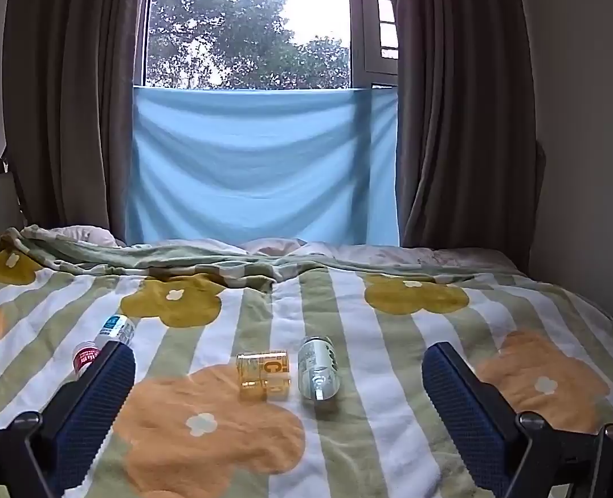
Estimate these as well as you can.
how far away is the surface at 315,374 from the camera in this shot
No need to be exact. 48 centimetres
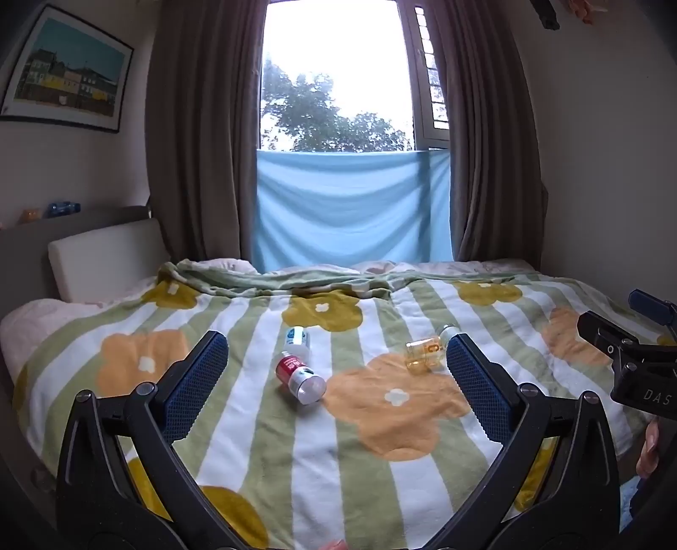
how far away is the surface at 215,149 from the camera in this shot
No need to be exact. 101 centimetres
